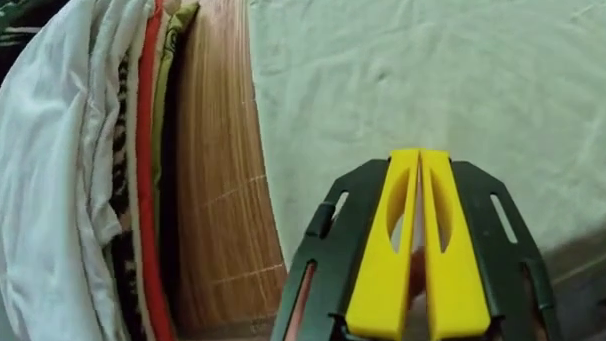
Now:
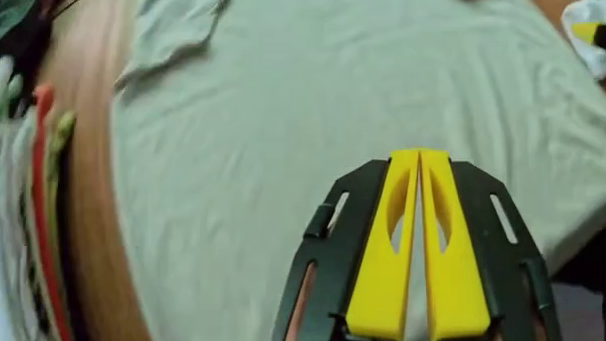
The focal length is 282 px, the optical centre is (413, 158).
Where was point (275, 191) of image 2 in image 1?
[456, 34]
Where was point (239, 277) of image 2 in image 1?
[409, 123]
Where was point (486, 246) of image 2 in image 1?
on the gripper
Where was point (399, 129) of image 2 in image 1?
out of view
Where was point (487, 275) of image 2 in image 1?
on the gripper
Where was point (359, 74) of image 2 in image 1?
out of view
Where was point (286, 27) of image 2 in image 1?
out of view
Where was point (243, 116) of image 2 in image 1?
out of view
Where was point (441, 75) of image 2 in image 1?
out of view
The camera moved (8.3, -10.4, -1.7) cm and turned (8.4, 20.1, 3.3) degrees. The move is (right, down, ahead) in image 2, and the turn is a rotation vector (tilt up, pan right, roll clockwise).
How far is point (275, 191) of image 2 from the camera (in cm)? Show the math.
Match in image 1: (456, 34)
Lens distortion: too large to triangulate
Depth: about 25.4 cm
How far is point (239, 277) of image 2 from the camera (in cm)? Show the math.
Match in image 1: (409, 123)
Lens distortion: too large to triangulate
Depth: about 21.8 cm
